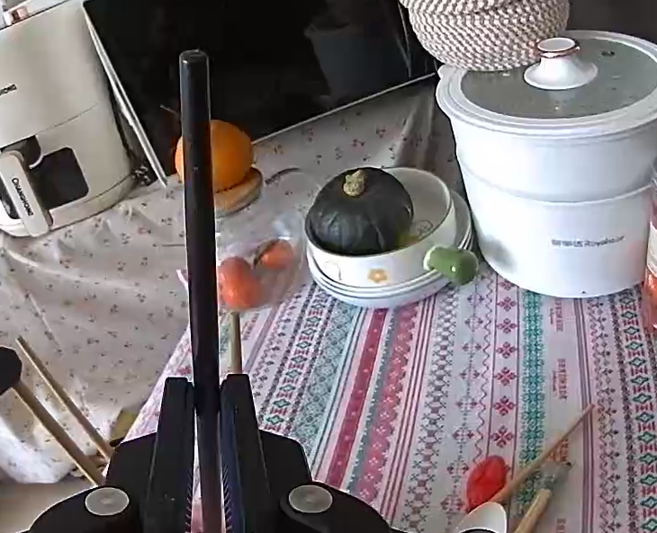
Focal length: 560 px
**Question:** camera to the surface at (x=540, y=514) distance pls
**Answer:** 334 millimeters

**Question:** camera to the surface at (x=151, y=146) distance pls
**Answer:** 622 millimeters

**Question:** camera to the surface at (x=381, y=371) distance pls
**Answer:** 485 millimeters

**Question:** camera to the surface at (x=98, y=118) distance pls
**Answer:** 674 millimeters

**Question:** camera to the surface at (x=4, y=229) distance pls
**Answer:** 700 millimeters

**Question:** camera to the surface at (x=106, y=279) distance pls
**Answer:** 738 millimeters

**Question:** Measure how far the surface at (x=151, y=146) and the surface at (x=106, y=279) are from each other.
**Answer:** 225 millimeters

